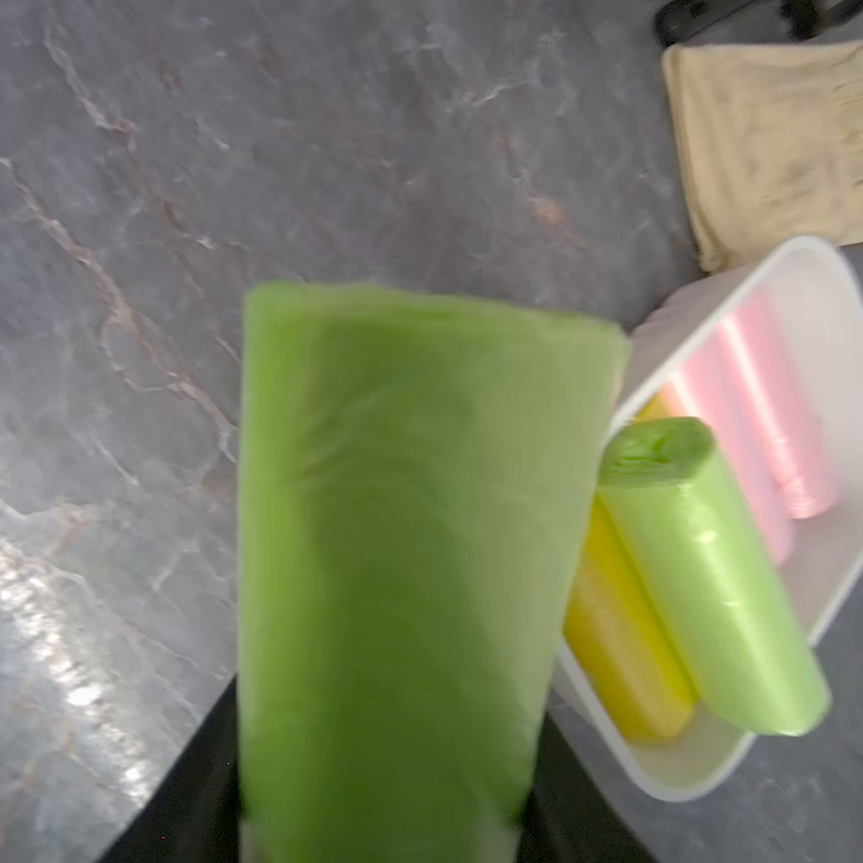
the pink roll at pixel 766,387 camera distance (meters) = 0.25
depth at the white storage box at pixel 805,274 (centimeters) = 25
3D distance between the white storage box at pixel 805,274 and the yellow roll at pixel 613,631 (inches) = 8
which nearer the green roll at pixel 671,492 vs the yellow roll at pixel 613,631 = green roll
